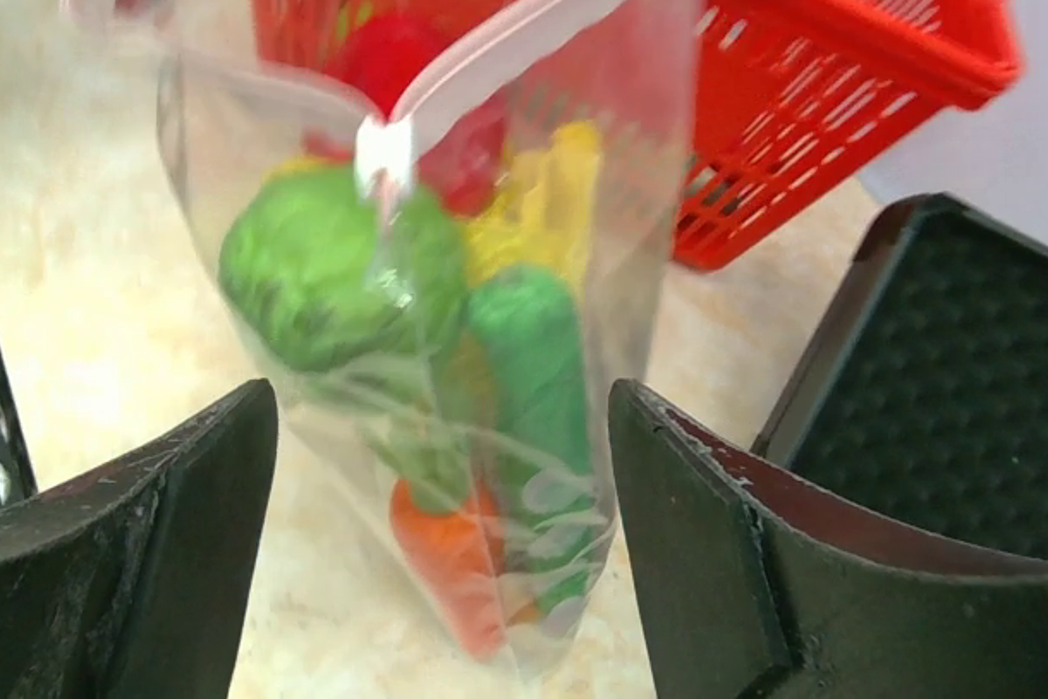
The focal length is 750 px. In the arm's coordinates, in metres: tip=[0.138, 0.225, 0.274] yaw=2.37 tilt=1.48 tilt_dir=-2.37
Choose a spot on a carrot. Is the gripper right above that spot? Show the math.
Carrot: pixel (449, 540)
Going straight down, the gripper lands at: (289, 637)
Error right in the picture ≈ 0.037 m
Error up in the picture ≈ 0.008 m
Picture right, in the arm's axes = (cos(yaw), sin(yaw)) = (cos(2.37), sin(2.37)) = (-0.717, 0.697)
Picture up, in the arm's axes = (-sin(yaw), cos(yaw)) = (-0.697, -0.717)
Move = error right · picture right + error up · picture up = 0.037 · (-0.717, 0.697) + 0.008 · (-0.697, -0.717) = (-0.032, 0.020) m
Goal = tip + move = (0.138, 0.225) + (-0.032, 0.020) = (0.106, 0.245) m
Distance to move = √((-0.032)² + 0.020²) = 0.038 m
Lined up (within 0.02 m)? 0.038 ≥ 0.02, so no
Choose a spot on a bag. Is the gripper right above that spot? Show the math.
Bag: pixel (423, 105)
Going straight down, the gripper lands at: (289, 637)
Error right in the picture ≈ -0.013 m (measured parallel to the ground, though from here the point appears right of the landing spot)
Error up in the picture ≈ 0.046 m
Picture right, in the arm's axes = (cos(yaw), sin(yaw)) = (cos(2.37), sin(2.37)) = (-0.717, 0.697)
Picture up, in the arm's axes = (-sin(yaw), cos(yaw)) = (-0.697, -0.717)
Move = error right · picture right + error up · picture up = -0.013 · (-0.717, 0.697) + 0.046 · (-0.697, -0.717) = (-0.023, -0.042) m
Goal = tip + move = (0.138, 0.225) + (-0.023, -0.042) = (0.115, 0.183) m
Distance to move = √((-0.023)² + (-0.042)²) = 0.048 m
Lined up (within 0.02 m)? 0.048 ≥ 0.02, so no
